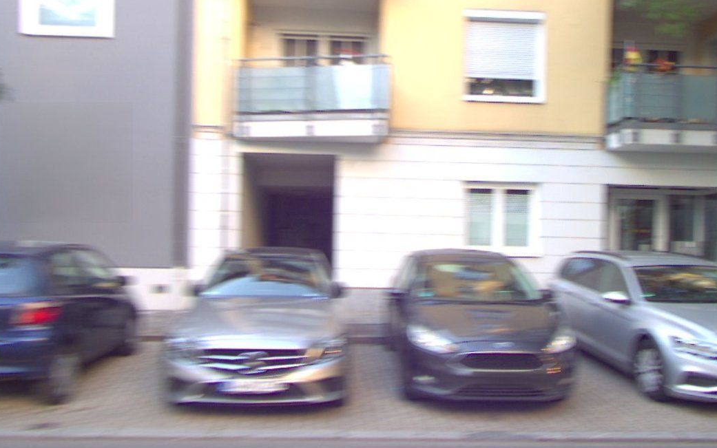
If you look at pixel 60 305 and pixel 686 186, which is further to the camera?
pixel 686 186

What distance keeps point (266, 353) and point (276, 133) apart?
21.3 feet

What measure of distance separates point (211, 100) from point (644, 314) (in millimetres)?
8168

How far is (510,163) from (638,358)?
18.7 feet

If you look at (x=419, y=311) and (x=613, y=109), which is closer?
(x=419, y=311)

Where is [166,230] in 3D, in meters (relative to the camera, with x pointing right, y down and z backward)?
(-3.45, 0.11, -12.28)

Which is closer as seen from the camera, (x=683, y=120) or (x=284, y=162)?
(x=683, y=120)

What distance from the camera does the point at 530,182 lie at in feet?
42.2

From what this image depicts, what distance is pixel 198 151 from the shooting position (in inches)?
485

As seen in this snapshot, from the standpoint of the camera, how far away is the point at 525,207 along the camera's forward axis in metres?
12.9

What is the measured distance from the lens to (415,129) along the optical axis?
40.9ft

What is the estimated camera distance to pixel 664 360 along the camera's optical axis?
702 centimetres

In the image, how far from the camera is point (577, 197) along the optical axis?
1268cm

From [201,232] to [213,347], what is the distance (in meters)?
6.40

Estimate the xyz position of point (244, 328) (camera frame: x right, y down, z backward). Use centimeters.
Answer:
(-105, 94, -631)

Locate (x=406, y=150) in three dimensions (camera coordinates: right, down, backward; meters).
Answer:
(0.87, -1.29, -12.54)

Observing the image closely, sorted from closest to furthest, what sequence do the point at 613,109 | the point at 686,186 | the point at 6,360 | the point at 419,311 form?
the point at 6,360, the point at 419,311, the point at 613,109, the point at 686,186

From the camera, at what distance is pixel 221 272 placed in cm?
807

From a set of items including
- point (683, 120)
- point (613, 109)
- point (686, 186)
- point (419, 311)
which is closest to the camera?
point (419, 311)

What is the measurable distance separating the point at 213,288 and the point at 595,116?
8.30m

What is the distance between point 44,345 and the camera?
6.24m

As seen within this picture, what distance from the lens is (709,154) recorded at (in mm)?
12840

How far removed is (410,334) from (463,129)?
6420 mm
